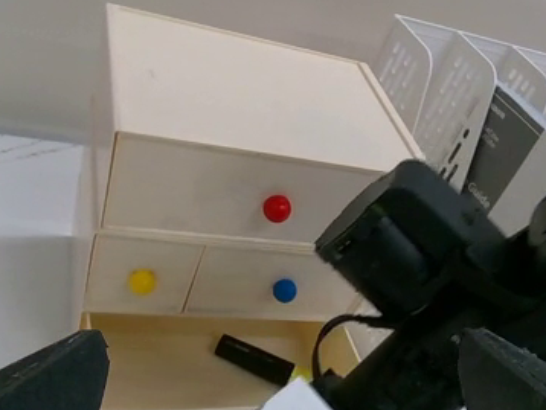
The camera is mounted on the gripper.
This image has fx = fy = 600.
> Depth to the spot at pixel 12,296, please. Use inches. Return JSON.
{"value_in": 20.8}
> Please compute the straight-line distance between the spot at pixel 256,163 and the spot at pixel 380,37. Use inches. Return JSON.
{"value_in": 17.1}
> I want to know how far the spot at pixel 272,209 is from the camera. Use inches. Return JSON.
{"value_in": 16.0}
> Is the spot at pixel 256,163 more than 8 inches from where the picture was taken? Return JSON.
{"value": true}
